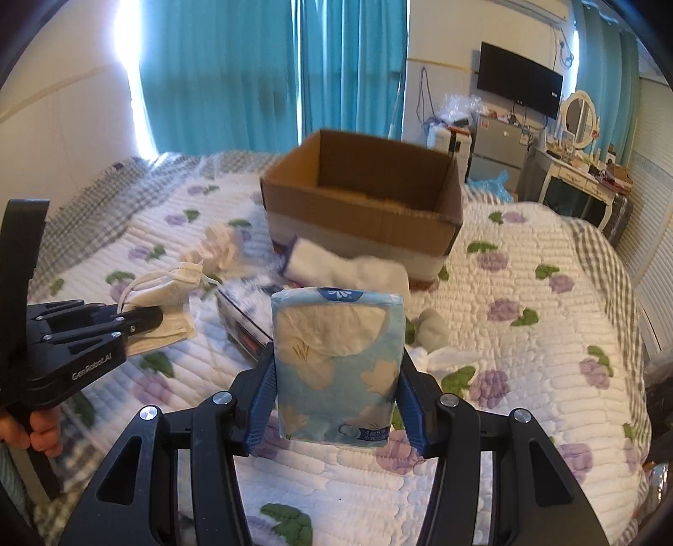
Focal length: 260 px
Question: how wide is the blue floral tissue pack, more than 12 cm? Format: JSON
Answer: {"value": false}

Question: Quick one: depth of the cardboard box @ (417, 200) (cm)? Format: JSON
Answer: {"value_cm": 40.3}

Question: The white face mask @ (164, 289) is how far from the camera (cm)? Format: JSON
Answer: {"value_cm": 16.3}

